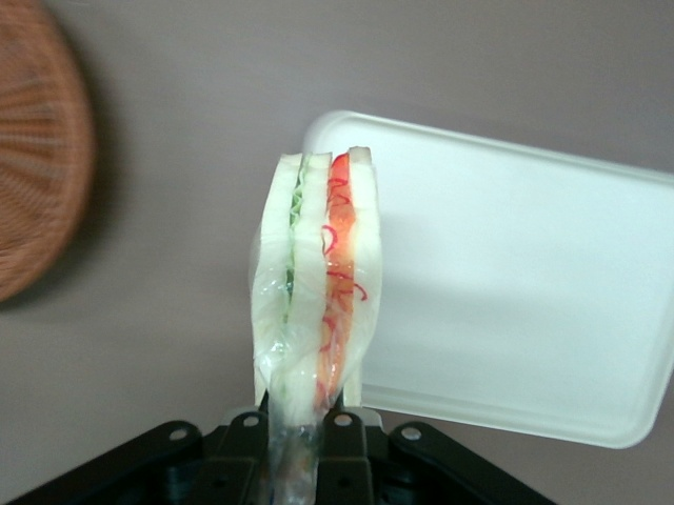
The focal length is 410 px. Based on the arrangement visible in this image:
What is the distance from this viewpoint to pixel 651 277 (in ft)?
1.25

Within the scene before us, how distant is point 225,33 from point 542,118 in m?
0.28

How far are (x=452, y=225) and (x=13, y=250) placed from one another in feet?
1.26

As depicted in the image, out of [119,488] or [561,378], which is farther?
[561,378]

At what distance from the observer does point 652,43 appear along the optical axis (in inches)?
13.70

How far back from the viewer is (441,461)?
9.8cm

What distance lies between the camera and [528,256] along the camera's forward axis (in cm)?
37.6

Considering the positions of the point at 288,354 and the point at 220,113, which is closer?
the point at 288,354

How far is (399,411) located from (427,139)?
0.26 meters

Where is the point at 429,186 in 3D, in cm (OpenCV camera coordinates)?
(8.0, -6.4, 36.6)

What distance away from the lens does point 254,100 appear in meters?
0.35

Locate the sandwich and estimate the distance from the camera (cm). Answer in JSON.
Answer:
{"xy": [316, 284], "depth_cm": 12.9}

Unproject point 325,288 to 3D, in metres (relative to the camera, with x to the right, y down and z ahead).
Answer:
(-0.004, 0.010, 0.130)

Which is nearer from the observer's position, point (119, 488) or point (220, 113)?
point (119, 488)

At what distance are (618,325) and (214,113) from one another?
42.3 centimetres

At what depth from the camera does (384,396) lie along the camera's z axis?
399mm

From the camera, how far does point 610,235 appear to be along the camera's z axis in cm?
37.4

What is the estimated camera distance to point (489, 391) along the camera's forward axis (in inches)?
15.71
